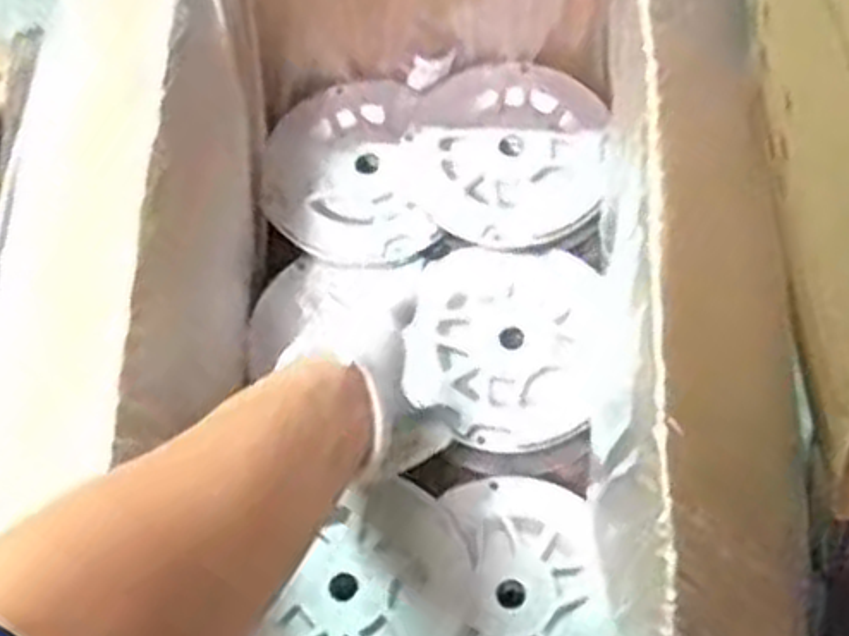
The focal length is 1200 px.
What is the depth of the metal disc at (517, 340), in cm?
71.8
